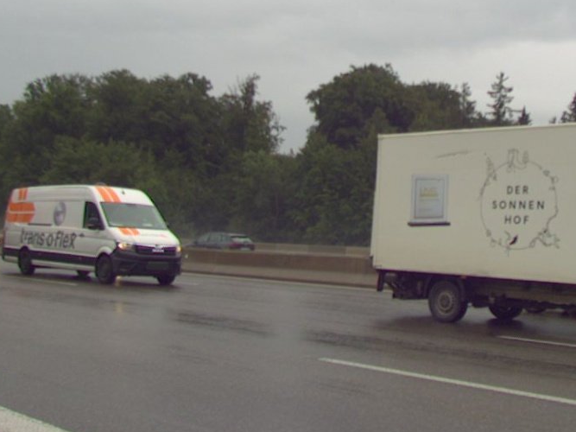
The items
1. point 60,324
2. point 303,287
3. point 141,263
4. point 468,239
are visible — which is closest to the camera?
point 60,324

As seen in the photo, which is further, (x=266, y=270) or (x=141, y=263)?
(x=266, y=270)

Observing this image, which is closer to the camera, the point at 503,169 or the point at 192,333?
the point at 192,333

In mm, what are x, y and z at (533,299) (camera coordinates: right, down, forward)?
(3875, 1278, 13467)

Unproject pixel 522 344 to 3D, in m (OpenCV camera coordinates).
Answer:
(3.69, 1.96, 13.45)

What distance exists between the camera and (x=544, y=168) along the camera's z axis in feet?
41.8

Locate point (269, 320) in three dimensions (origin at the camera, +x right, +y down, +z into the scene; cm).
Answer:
(-27, 158, 1350)

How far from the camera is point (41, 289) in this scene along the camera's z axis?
1990cm

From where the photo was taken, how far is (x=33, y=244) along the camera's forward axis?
980 inches

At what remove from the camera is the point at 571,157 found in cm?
1242

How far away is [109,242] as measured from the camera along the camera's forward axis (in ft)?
71.7

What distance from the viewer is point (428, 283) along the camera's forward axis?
14.4m

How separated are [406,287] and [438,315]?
3.19ft

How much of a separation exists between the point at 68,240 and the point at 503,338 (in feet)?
47.5

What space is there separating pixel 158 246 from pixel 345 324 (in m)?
9.79

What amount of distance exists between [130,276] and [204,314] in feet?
25.7

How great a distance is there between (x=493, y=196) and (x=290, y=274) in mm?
14204

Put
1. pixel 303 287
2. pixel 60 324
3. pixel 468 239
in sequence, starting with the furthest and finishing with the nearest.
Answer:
pixel 303 287 → pixel 468 239 → pixel 60 324

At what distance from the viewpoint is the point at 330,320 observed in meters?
14.2

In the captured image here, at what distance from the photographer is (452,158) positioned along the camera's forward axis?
14.0m

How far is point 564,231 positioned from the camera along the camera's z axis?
490 inches

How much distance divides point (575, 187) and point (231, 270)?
18047mm

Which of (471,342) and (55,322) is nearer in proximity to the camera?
(55,322)
